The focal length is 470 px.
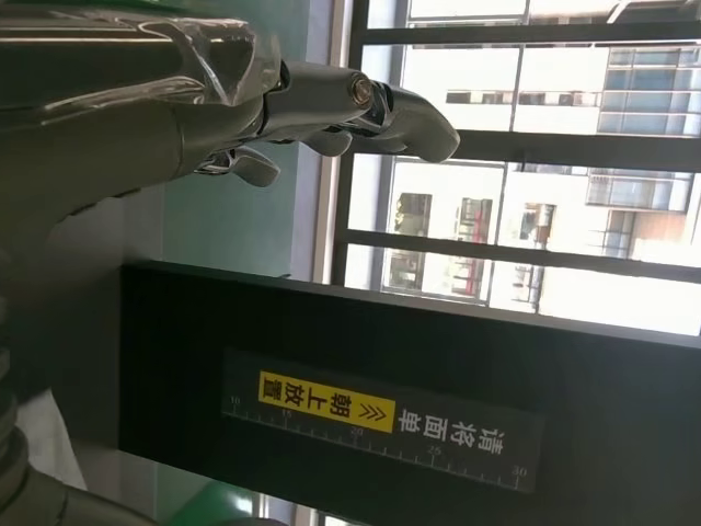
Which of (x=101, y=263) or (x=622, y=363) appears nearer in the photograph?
(x=622, y=363)

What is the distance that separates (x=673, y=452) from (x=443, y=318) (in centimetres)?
13.0

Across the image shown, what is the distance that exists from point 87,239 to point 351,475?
0.765 feet

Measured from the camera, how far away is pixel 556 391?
0.254m

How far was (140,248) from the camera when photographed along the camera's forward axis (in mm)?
360

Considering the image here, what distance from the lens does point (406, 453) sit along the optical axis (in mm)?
283

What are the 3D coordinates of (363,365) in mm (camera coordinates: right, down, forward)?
(7, 63, 288)

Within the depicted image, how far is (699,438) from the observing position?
0.234 meters

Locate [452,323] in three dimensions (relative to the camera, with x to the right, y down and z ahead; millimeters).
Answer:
(58, 35, 269)

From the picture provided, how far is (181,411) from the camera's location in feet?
1.096

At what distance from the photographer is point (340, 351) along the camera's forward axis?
0.959 ft

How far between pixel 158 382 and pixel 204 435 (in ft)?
0.168

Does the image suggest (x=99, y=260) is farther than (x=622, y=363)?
Yes

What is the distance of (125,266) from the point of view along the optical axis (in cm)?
34.2

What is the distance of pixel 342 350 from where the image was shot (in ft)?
0.958

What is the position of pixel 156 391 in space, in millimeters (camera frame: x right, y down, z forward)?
(-143, 94, 340)

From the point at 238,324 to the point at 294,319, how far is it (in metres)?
0.042

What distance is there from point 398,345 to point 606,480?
0.423 ft

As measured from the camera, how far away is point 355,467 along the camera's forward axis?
29.4 cm

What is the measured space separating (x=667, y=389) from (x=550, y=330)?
6.1 centimetres
